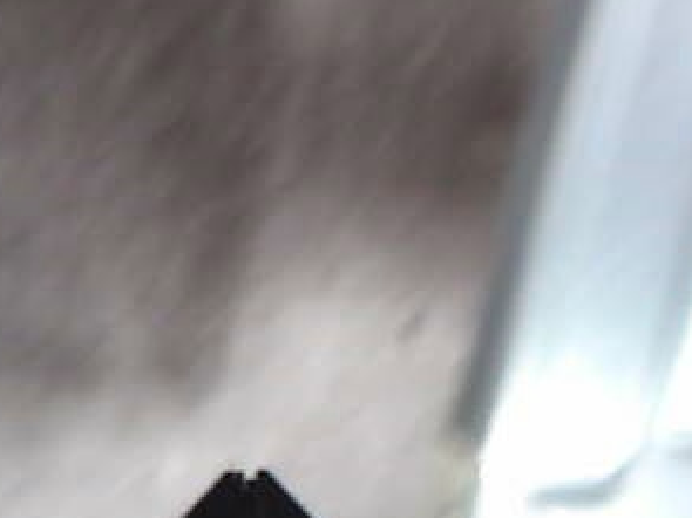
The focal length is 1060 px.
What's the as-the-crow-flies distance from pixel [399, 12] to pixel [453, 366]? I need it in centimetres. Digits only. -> 5.9
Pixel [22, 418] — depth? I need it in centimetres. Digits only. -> 13.4
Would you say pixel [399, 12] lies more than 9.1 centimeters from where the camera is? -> yes
